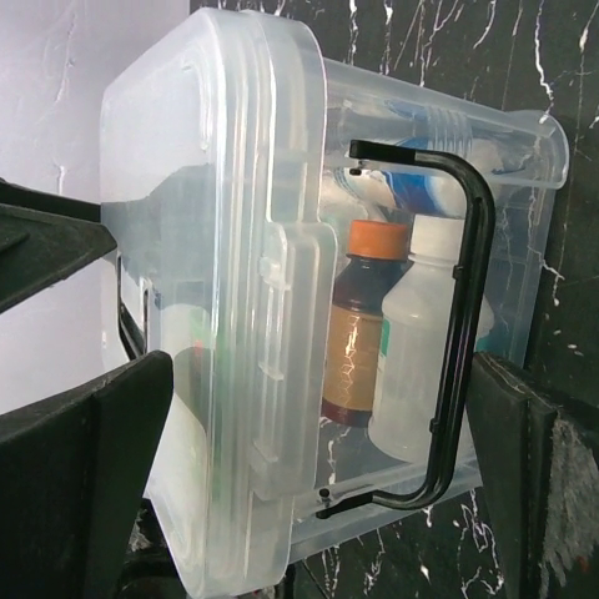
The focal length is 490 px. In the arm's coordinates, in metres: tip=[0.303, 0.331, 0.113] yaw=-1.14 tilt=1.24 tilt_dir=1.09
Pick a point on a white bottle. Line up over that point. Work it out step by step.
White bottle: at (417, 305)
Where the gripper would land: (318, 359)
Gap right in the picture ≈ 0.016 m
Gap up in the picture ≈ 0.017 m
Picture right, in the arm's axes = (cos(yaw), sin(yaw)) = (cos(-1.14), sin(-1.14)) = (0.418, -0.909)
Picture up, in the arm's axes = (-sin(yaw), cos(yaw)) = (0.909, 0.418)
Move = gap right · picture right + gap up · picture up = 0.016 · (0.418, -0.909) + 0.017 · (0.909, 0.418) = (0.022, -0.007) m
Target = tip + move = (0.303, 0.331) + (0.022, -0.007) = (0.325, 0.324) m
Distance to move = √(0.022² + (-0.007)²) = 0.023 m
Lined up already (within 0.02 m)? 0.023 ≥ 0.02, so no
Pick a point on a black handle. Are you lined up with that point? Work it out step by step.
Black handle: at (471, 271)
Where the gripper would land: (318, 359)
Gap right in the picture ≈ 0.039 m
Gap up in the picture ≈ 0.026 m
Picture right, in the arm's axes = (cos(yaw), sin(yaw)) = (cos(-1.14), sin(-1.14)) = (0.418, -0.909)
Picture up, in the arm's axes = (-sin(yaw), cos(yaw)) = (0.909, 0.418)
Move = gap right · picture right + gap up · picture up = 0.039 · (0.418, -0.909) + 0.026 · (0.909, 0.418) = (0.040, -0.025) m
Target = tip + move = (0.303, 0.331) + (0.040, -0.025) = (0.343, 0.306) m
Distance to move = √(0.040² + (-0.025)²) = 0.047 m
Lined up (within 0.02 m)? 0.047 ≥ 0.02, so no
